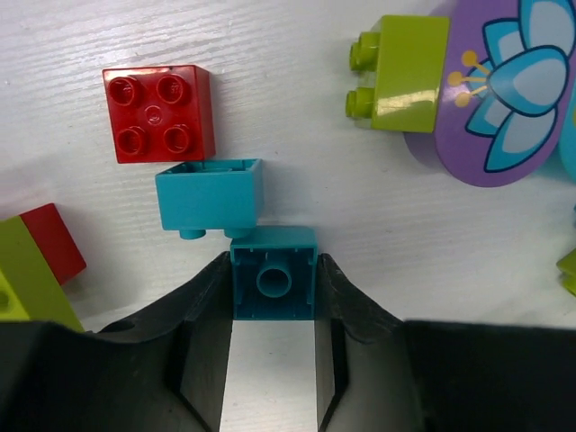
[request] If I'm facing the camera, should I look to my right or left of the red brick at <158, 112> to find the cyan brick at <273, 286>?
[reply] left
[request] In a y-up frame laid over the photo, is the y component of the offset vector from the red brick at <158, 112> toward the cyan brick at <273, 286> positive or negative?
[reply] negative
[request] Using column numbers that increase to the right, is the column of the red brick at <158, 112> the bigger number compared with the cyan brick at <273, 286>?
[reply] no
